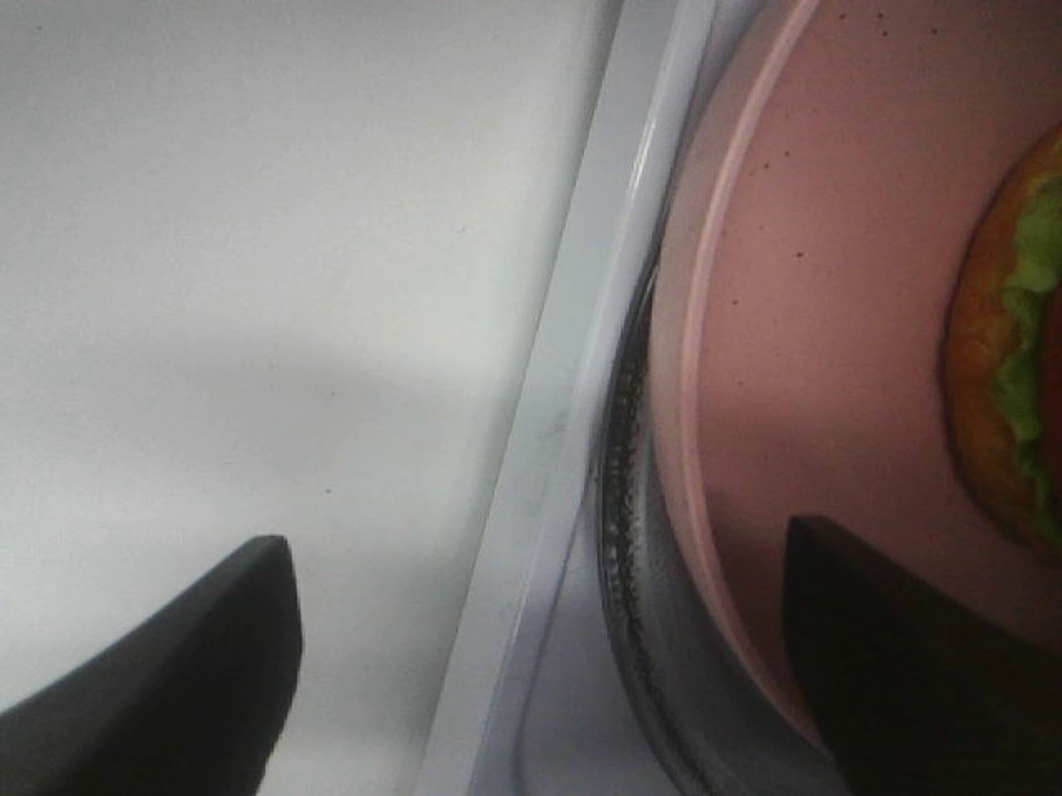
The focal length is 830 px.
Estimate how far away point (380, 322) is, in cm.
20.1
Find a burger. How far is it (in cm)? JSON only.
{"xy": [1004, 322], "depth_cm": 15.8}
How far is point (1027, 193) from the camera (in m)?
0.163
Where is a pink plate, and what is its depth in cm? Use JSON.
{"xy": [865, 128], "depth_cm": 16.1}
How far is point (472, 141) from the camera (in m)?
0.201
